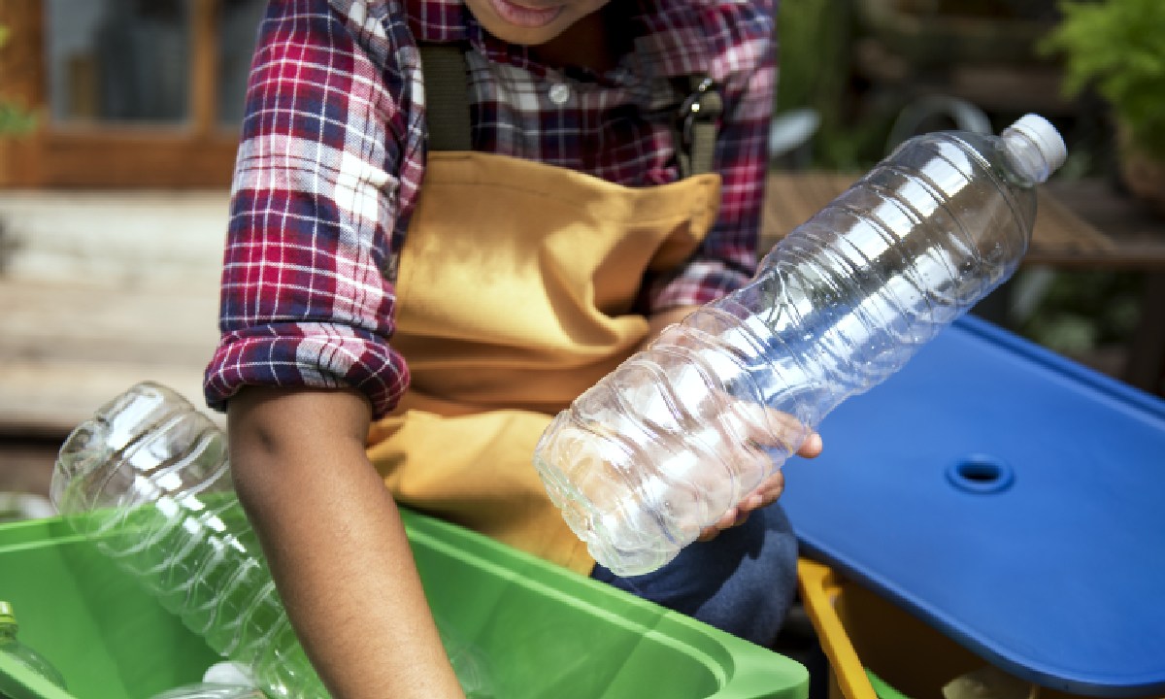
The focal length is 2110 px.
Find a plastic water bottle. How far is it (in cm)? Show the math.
Location: (794, 343)
Opposite edges: (571, 524), (1050, 128)
Size in pixels = √((1050 − 571)² + (524 − 128)²) = 621 px
True size ≈ 34.7 cm
Depth = focal length × true size ÷ size in pixels = 2110 × 34.7 ÷ 621 = 117.9 cm
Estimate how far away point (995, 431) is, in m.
1.255
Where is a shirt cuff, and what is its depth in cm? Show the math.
Location: (305, 362)
Opposite edges: (212, 360), (406, 367)
Size in pixels = √((406 − 212)² + (367 − 360)²) = 194 px
True size ≈ 9.3 cm
Depth = focal length × true size ÷ size in pixels = 2110 × 9.3 ÷ 194 = 101.1 cm
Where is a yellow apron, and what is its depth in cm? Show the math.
Location: (518, 330)
Opposite edges: (438, 515), (578, 173)
Size in pixels = √((578 − 438)² + (515 − 173)²) = 370 px
True size ≈ 20.1 cm
Depth = focal length × true size ÷ size in pixels = 2110 × 20.1 ÷ 370 = 114.6 cm
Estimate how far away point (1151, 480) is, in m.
1.194
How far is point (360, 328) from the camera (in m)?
1.039
